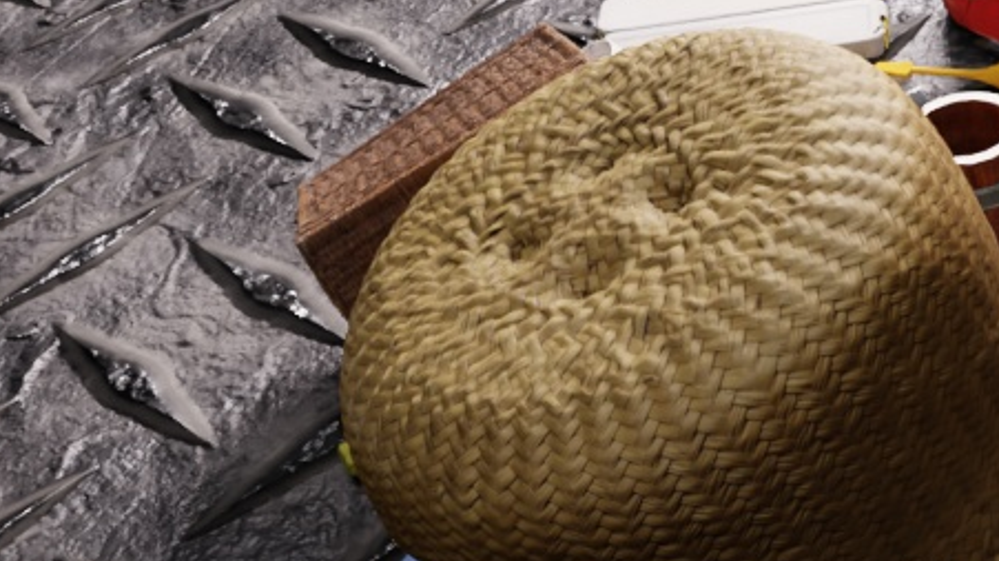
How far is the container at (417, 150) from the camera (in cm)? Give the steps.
Edges: (547, 25), (312, 273)
True size ≈ 19.3 cm
Apparent size = √((547 - 312)² + (273 - 25)²) = 342 px
Focal length ≈ 2030 px
Distance = focal length · true size / apparent size = 2030 · 19.3 / 342 = 114.6 cm
